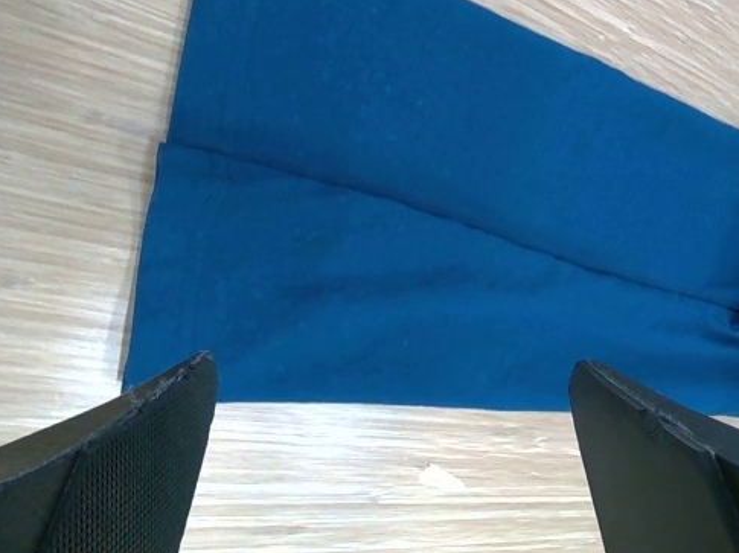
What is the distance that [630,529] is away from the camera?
4.20 inches

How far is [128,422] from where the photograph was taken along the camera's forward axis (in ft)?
0.333

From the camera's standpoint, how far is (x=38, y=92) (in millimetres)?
228

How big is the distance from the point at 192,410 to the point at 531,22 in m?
0.266

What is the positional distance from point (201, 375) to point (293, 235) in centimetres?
14.2

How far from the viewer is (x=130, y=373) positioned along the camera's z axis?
25.8 cm

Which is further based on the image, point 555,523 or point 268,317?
point 555,523

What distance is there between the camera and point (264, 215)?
268mm

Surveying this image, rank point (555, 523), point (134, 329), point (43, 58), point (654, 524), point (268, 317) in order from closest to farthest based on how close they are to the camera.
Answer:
point (654, 524) < point (43, 58) < point (134, 329) < point (268, 317) < point (555, 523)

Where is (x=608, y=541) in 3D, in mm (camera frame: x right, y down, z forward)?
(49, 55, 118)

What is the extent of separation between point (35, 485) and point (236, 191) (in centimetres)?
19.6

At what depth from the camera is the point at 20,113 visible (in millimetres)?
228

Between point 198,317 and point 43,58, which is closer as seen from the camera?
point 43,58

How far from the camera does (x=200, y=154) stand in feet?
0.826

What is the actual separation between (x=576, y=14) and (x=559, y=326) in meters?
0.173

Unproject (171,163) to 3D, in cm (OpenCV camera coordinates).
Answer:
(-7.9, -4.5, 24.7)

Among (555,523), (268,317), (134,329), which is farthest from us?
(555,523)

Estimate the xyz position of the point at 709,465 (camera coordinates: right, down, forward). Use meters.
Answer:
(0.047, 0.026, 0.079)

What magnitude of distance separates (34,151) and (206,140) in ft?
0.205

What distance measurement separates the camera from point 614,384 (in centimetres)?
11.7

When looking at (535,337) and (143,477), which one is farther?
(535,337)

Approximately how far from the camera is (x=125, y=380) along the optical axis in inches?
10.14

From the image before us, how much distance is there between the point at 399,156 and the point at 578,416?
7.13 inches
